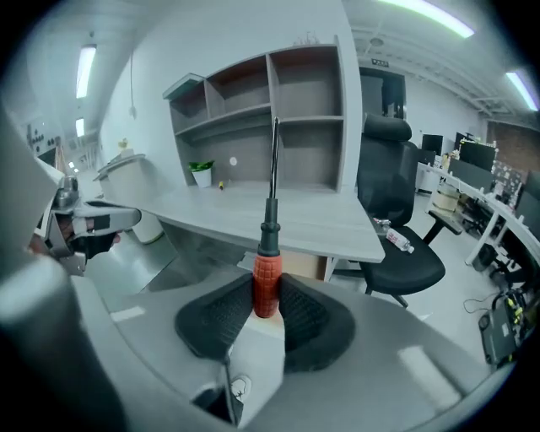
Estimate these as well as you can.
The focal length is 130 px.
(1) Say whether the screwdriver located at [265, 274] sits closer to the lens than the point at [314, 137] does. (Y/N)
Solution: Y
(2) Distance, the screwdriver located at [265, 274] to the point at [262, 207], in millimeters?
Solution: around 326mm
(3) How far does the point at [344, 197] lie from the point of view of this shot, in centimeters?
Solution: around 43.3cm
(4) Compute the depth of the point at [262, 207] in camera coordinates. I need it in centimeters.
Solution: around 41.8cm
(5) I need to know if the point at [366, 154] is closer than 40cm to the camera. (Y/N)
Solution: N
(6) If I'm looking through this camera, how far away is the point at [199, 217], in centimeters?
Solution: around 39.8cm
